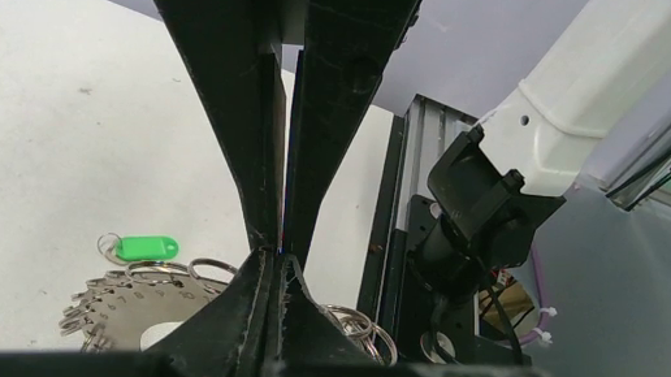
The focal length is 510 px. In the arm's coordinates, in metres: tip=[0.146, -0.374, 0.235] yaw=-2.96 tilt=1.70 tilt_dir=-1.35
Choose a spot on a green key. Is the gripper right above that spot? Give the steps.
Green key: at (134, 247)
Where the gripper would land: (275, 263)
Offset right in the picture ≈ -0.066 m
Offset up in the picture ≈ 0.169 m
Picture right, in the arm's axes = (cos(yaw), sin(yaw)) = (cos(-2.96), sin(-2.96)) = (-0.984, -0.181)
Picture up, in the arm's axes = (-sin(yaw), cos(yaw)) = (0.181, -0.984)
Move = offset right × picture right + offset up × picture up = -0.066 × (-0.984, -0.181) + 0.169 × (0.181, -0.984) = (0.096, -0.154) m
Goal = tip + move = (0.146, -0.374) + (0.096, -0.154) = (0.242, -0.528) m
Distance to move = √(0.096² + (-0.154)²) = 0.181 m
Lined up (within 0.02 m)? 0.181 ≥ 0.02, so no
